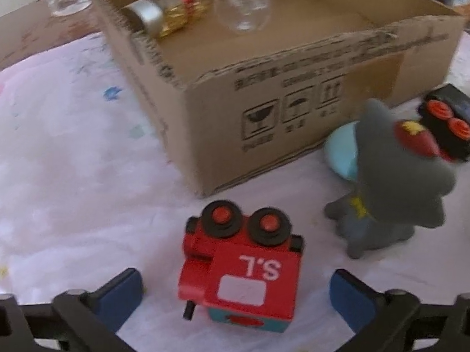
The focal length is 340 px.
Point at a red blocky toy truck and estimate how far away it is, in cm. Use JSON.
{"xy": [241, 268], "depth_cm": 13.1}
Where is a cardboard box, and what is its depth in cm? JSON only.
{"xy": [234, 106], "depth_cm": 14.5}
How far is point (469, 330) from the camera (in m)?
0.076
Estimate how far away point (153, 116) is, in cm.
19.3
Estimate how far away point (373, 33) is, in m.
0.158
